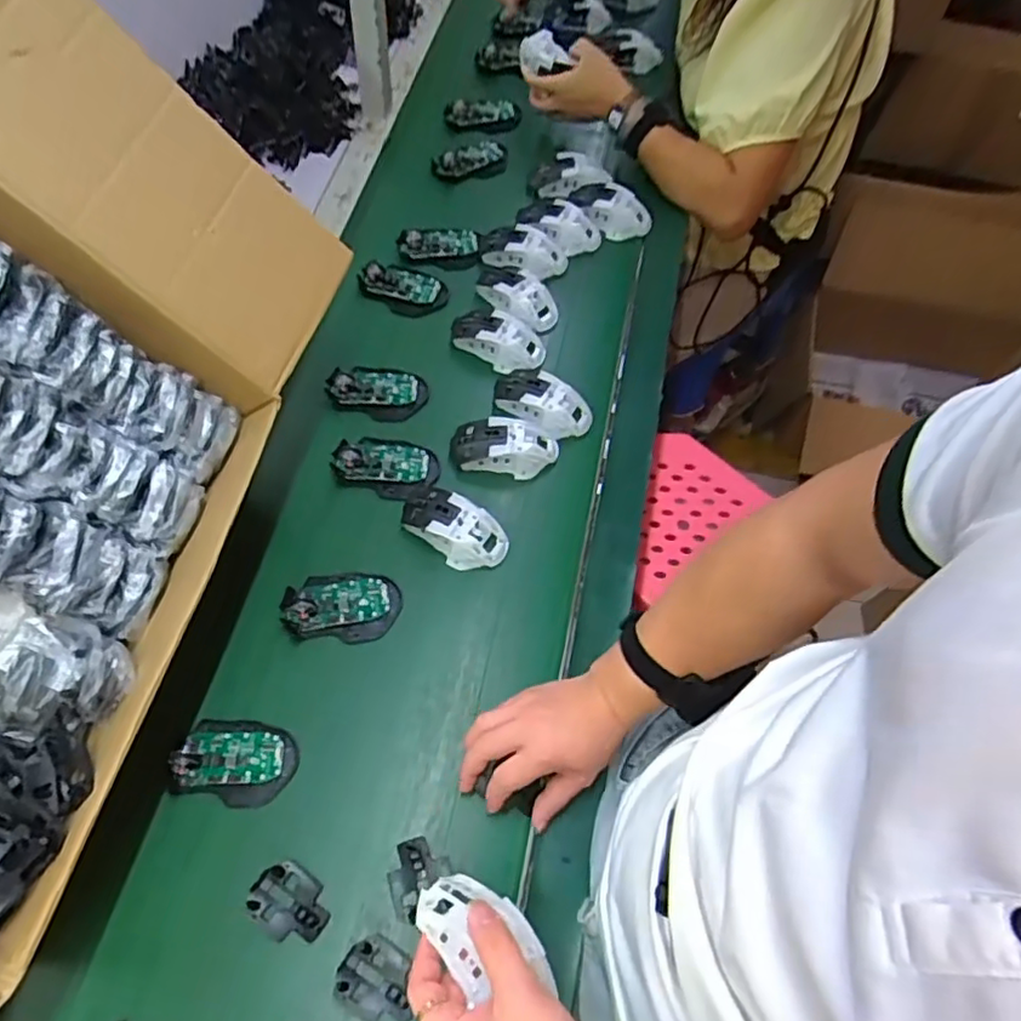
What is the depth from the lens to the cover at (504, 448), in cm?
73.8
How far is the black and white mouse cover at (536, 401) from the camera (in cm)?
75.9
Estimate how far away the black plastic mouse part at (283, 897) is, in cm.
55.7
